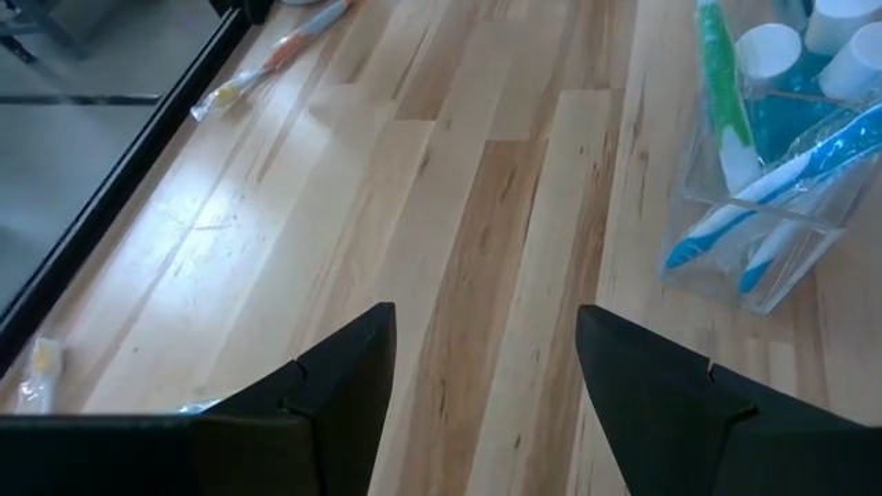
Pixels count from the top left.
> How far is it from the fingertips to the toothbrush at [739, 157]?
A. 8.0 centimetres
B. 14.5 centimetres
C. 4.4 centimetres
B
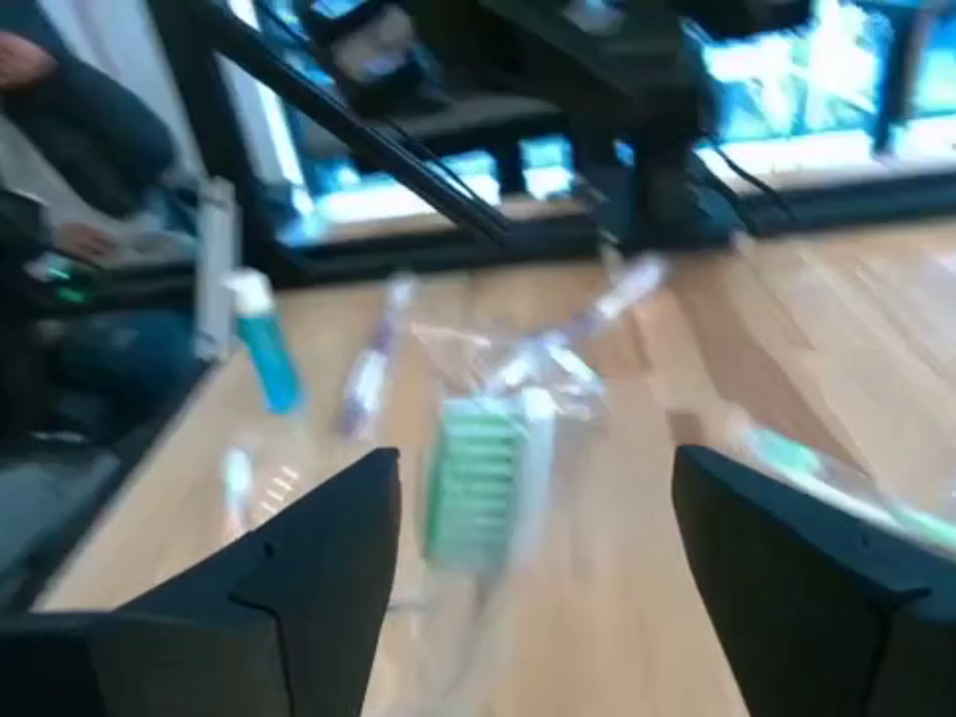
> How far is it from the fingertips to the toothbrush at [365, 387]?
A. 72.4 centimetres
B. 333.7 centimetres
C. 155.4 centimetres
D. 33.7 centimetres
D
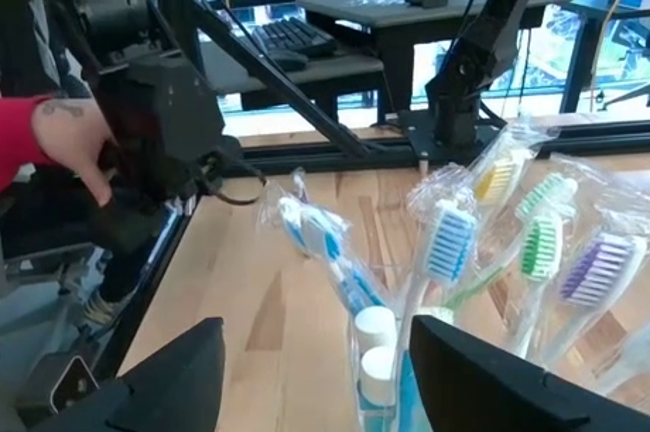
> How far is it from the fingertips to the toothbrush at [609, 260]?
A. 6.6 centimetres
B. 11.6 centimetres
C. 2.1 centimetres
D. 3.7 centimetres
B
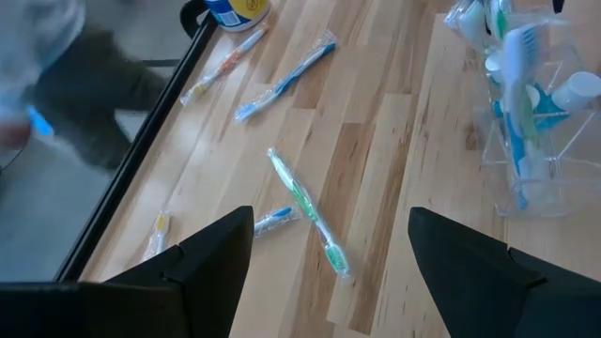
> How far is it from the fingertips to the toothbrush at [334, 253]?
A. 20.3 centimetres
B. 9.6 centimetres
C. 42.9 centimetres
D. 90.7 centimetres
A
